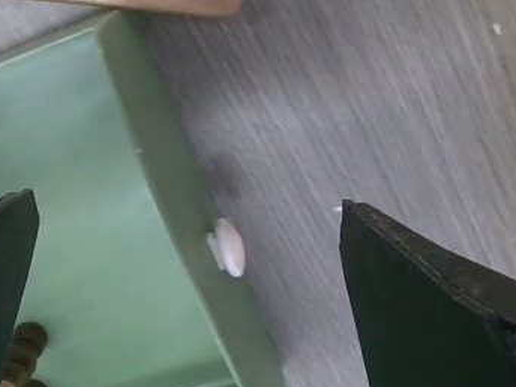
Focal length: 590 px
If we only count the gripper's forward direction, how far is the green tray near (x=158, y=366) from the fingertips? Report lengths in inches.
0.5 in along the approach axis.
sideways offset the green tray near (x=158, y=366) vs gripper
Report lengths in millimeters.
For the green tray near (x=158, y=366): 15 mm to the left.
